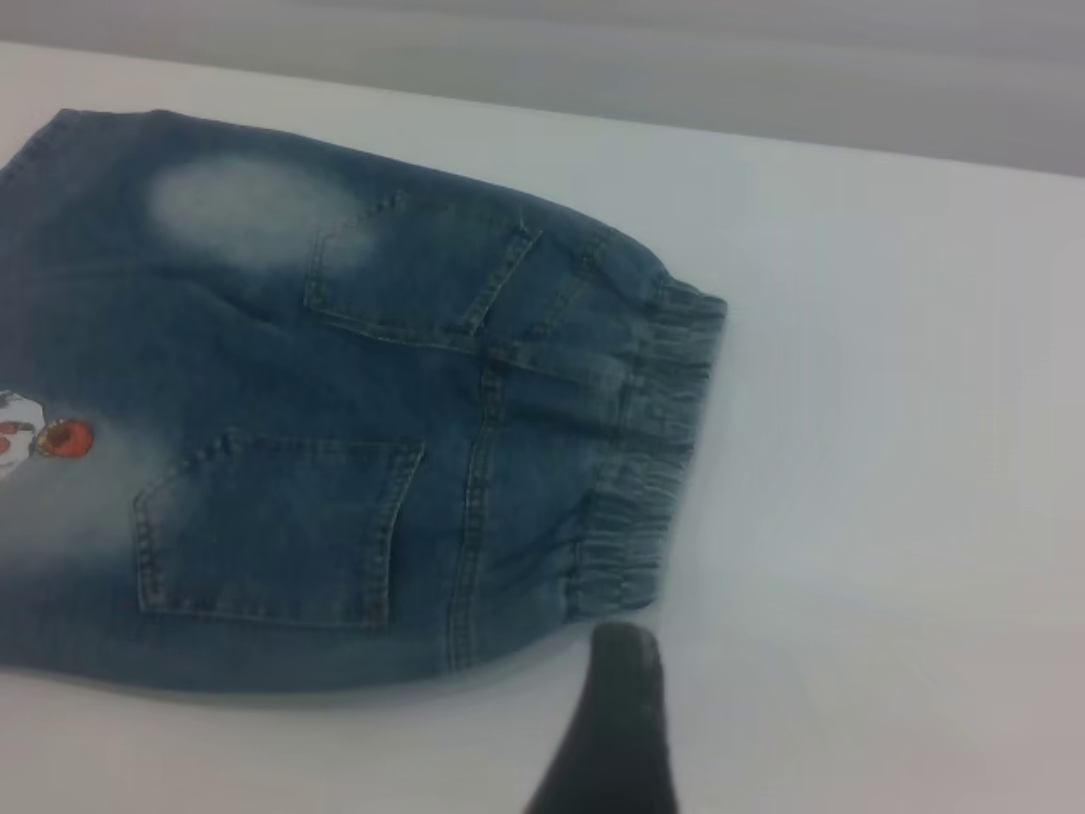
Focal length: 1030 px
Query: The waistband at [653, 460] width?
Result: About 4.1 centimetres
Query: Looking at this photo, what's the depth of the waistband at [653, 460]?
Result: About 53.0 centimetres
